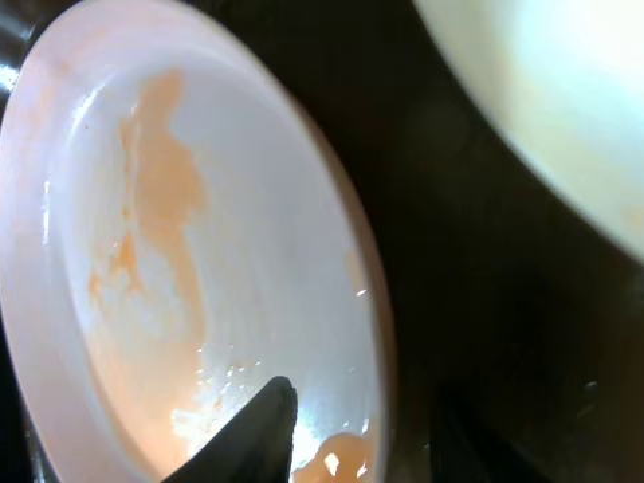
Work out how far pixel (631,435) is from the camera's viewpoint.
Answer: approx. 7.6 cm
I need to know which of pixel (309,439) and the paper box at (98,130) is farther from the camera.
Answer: not found
